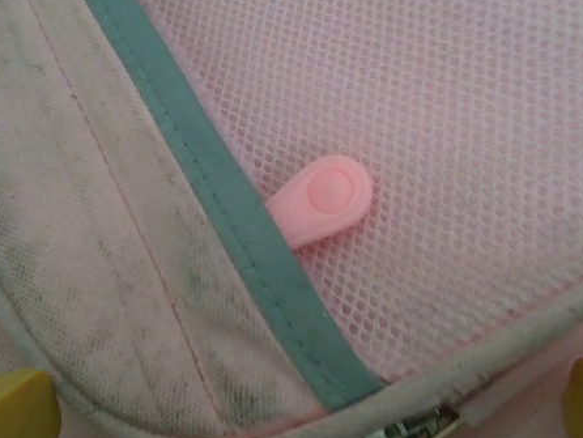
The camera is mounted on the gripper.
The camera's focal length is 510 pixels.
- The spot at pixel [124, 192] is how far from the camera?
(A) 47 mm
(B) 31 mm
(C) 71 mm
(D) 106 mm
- D
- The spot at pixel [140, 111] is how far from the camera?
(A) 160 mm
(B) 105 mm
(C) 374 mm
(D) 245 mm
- B
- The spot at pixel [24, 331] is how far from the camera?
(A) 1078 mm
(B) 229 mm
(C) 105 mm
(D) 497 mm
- C
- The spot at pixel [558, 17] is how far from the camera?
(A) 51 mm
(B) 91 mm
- B
